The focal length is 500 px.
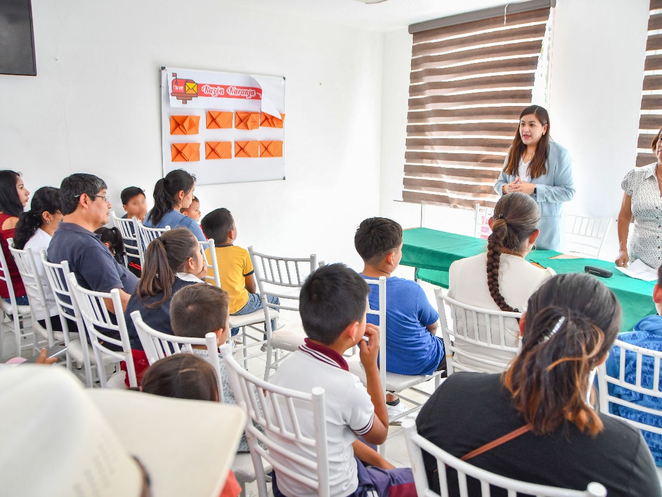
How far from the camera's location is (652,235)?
2.81 m

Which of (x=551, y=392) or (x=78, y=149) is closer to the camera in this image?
(x=551, y=392)

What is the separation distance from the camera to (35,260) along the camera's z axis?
2.56 metres

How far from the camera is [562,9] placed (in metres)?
4.00

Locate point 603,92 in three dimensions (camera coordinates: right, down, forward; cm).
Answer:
(212, -121, 381)

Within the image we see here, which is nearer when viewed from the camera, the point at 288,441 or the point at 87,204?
the point at 288,441

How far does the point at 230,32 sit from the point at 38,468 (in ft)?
14.6

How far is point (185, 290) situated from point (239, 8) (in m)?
3.54

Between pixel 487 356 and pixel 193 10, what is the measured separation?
3.75 meters

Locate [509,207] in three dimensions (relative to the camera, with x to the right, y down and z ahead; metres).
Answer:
(0.70, -0.16, 1.93)

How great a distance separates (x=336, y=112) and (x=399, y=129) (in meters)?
0.77

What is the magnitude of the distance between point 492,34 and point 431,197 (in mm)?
1672

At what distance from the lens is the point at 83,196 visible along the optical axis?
2471mm

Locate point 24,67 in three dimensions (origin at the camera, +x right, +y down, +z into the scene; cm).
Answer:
(-206, -122, 341)

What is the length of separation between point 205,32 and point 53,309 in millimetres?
2701

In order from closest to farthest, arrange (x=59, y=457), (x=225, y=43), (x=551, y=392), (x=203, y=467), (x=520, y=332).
(x=59, y=457)
(x=203, y=467)
(x=551, y=392)
(x=520, y=332)
(x=225, y=43)

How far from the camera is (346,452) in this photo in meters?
1.30

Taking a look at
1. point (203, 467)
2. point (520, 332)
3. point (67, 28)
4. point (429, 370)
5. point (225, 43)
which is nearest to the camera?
point (203, 467)

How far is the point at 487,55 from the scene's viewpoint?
4.57m

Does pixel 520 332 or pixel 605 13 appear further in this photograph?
pixel 605 13

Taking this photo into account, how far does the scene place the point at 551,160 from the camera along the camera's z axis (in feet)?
10.6

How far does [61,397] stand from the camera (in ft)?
1.98

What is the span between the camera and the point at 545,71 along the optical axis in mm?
4262
